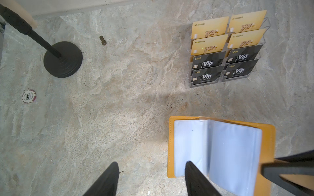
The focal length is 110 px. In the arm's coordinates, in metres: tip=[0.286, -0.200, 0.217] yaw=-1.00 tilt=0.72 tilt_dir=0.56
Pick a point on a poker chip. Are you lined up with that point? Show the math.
Poker chip: at (29, 96)
Where the gripper would land if lowered vertically: (152, 143)
Gap right in the picture: about -0.361 m
Gap up in the picture: about 0.127 m
Picture right, in the arm's axes = (cos(yaw), sin(yaw)) = (cos(-1.00), sin(-1.00)) = (0.540, -0.841)
Picture up, in the arm's axes = (-sin(yaw), cos(yaw)) = (0.841, 0.540)
Move = gap right * picture right + gap up * picture up = -0.361 * (0.540, -0.841) + 0.127 * (0.841, 0.540) = (-0.088, 0.372) m
Target = tip + move = (0.286, -0.200) + (-0.088, 0.372) = (0.198, 0.172) m
Distance to move = sqrt((-0.088)^2 + 0.372^2) = 0.382 m
Lined up (within 0.02 m)? 0.382 >= 0.02, so no
